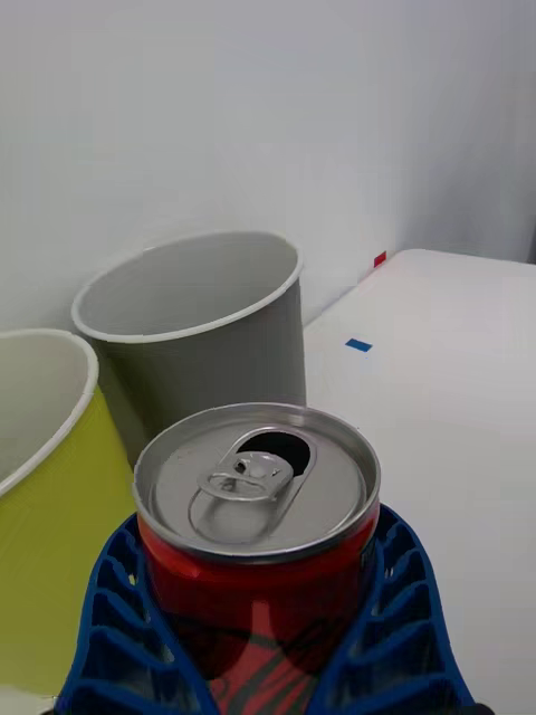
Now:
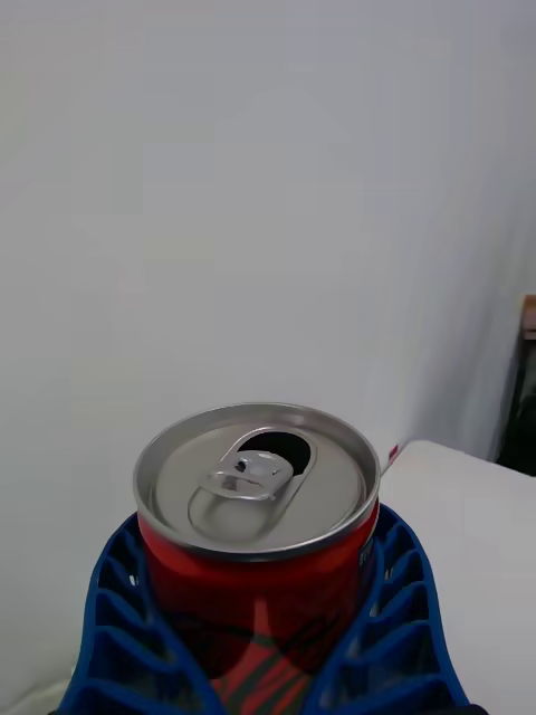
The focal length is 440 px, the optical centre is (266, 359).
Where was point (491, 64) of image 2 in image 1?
out of view
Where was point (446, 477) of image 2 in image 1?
[435, 270]
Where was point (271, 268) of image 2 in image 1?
out of view
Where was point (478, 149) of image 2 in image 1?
out of view
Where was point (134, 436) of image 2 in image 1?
[25, 101]
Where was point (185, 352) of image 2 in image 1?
[69, 14]
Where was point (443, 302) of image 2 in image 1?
[432, 79]
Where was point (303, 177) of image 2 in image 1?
out of view
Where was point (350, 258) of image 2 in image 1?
out of view
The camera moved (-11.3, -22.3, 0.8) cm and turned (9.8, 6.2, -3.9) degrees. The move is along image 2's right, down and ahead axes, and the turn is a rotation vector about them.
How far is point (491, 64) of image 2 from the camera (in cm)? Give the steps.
In image 1: out of view, so can't triangulate
Depth by eye ≈ 72.2 cm
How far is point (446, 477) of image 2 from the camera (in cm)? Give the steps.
In image 1: (435, 270)
Lens distortion: small
With the camera's turn undone = (435, 270) rotated by (-9.8, -6.2, 3.9) degrees = (383, 358)
Shift in y = 358 − 477 = -119 px
Pixels from centre = 358 − 359 = -1 px
Depth = (focal length × move down − pixels from centre × move ahead) / shift = (440 × (-22.3) − (-1) × 0.8) / (-119) = (-9812 − (-0.8)) / (-119) = -9811.2 / (-119) = 82.4 cm
